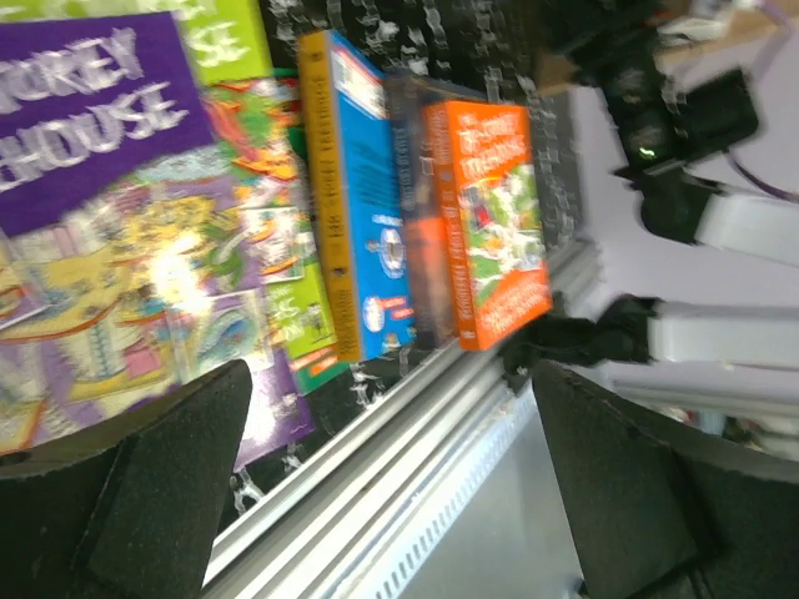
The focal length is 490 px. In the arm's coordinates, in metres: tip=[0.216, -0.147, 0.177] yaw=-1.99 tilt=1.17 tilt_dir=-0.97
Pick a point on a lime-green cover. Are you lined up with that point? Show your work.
Lime-green cover: at (222, 30)
Going straight down, the gripper lands at: (207, 350)
Error right in the image: about 0.004 m
Error up in the image: about 0.150 m
Image right, in the arm's axes = (cos(yaw), sin(yaw)) = (cos(-1.99), sin(-1.99)) = (-0.407, -0.913)
Image up, in the arm's axes = (-sin(yaw), cos(yaw)) = (0.913, -0.407)
Move = error right * image right + error up * image up = 0.004 * (-0.407, -0.913) + 0.150 * (0.913, -0.407) = (0.135, -0.065) m
Goal = tip + move = (0.216, -0.147) + (0.135, -0.065) = (0.351, -0.212) m
Distance to move = sqrt(0.135^2 + (-0.065)^2) = 0.150 m
Lined up (within 0.02 m)? 0.150 >= 0.02, so no
